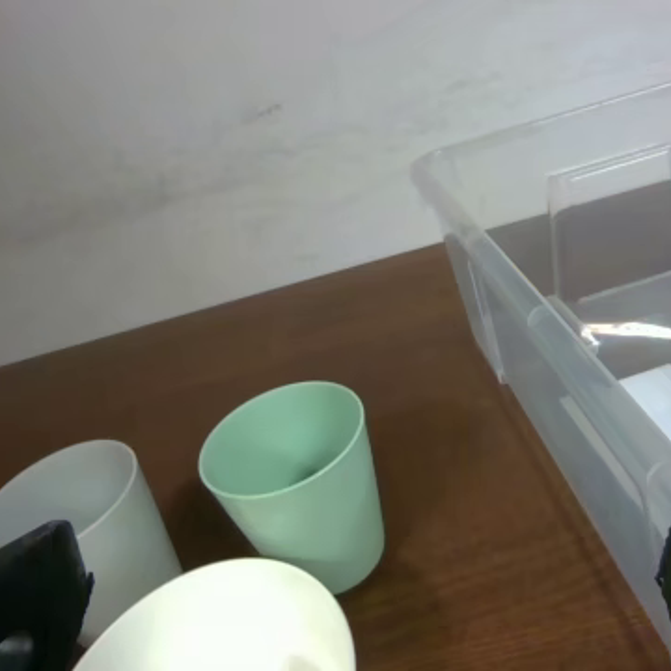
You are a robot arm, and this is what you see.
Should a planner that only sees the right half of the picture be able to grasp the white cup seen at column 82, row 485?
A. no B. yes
A
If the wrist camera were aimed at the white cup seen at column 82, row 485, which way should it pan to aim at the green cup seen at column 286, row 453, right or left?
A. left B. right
B
